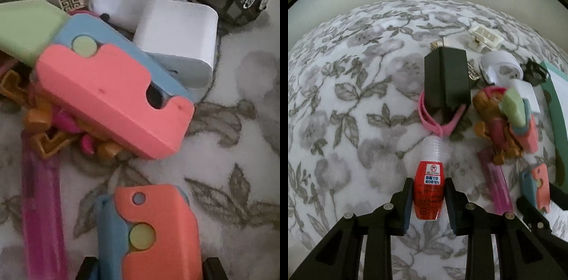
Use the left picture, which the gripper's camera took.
In the comparison between the small coral-and-blue toy @ <158, 271> and point <214, 136>, the closer to the camera is the small coral-and-blue toy @ <158, 271>.
The camera sees point <39, 255> at a depth of 11.7 cm.
Relative to the camera, point <130, 32> sits at a depth of 17.2 cm.
Point <101, 210> appears at a camera distance of 11.7 cm.
Between the small coral-and-blue toy @ <158, 271> and point <21, 212>, the distance is 7.6 cm.
The range from the camera to point <106, 133> is 12.3 cm.
